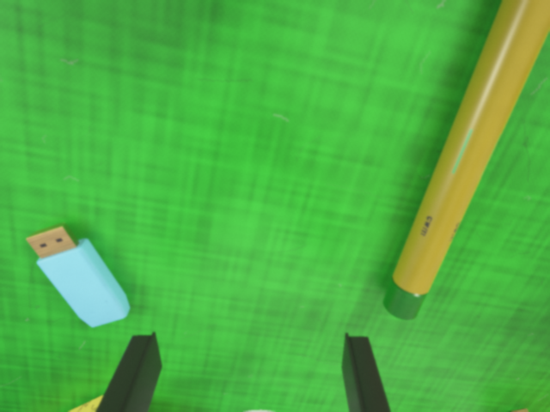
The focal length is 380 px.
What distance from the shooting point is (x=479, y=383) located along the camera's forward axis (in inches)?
7.42

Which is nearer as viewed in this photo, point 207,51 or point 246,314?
point 207,51

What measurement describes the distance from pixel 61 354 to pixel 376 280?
0.138 metres

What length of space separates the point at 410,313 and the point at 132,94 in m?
0.124

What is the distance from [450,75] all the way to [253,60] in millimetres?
61

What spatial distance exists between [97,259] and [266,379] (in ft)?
0.314

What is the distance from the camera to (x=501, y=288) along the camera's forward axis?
16.0 cm

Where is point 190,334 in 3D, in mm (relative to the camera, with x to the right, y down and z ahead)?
(-36, 55, 163)

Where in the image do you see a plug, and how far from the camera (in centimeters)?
[79, 275], 13.7 centimeters

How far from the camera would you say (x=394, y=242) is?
5.76 inches

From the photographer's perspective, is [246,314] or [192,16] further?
[246,314]

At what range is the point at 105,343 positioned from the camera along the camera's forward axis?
0.163 m

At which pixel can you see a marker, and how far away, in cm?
(468,148), 11.6 cm

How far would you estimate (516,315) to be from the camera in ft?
0.551

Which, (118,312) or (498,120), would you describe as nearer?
(498,120)

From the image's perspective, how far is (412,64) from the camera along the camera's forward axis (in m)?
0.116

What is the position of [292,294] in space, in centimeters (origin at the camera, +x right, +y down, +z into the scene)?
(0.7, 3.6, 15.6)

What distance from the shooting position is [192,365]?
172mm

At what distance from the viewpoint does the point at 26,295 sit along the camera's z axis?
5.87 inches
